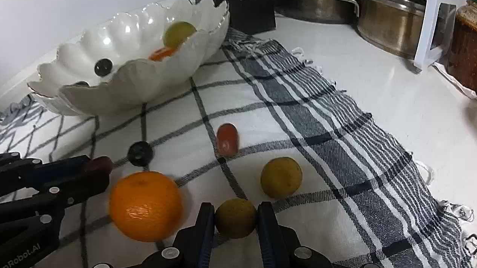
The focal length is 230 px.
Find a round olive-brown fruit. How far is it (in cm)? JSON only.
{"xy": [235, 216], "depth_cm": 11.3}
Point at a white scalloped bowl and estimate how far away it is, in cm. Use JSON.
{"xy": [128, 38], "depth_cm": 34.3}
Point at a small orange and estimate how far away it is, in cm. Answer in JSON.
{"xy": [145, 205], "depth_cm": 11.7}
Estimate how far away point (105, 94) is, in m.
0.178
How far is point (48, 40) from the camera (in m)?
0.317
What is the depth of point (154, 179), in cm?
13.0
